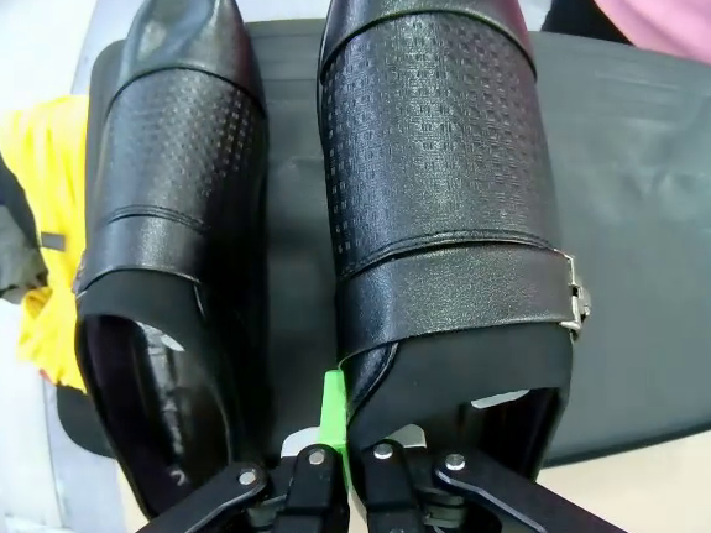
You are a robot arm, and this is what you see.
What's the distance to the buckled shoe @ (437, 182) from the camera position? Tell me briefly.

Around 11.4 cm.

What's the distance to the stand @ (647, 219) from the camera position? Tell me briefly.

Around 22.4 cm.

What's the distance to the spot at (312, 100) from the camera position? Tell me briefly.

Around 21.7 cm.

